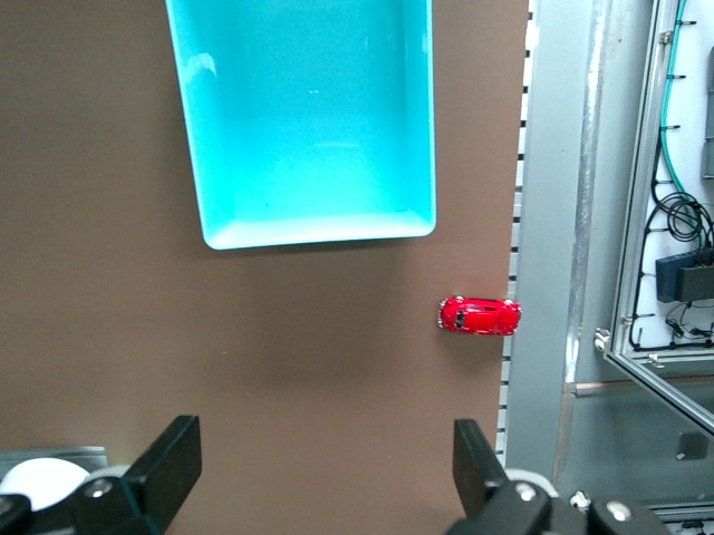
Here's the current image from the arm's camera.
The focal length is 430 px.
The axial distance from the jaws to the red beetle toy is 0.393 meters.
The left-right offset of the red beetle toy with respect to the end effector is 0.148 meters right.
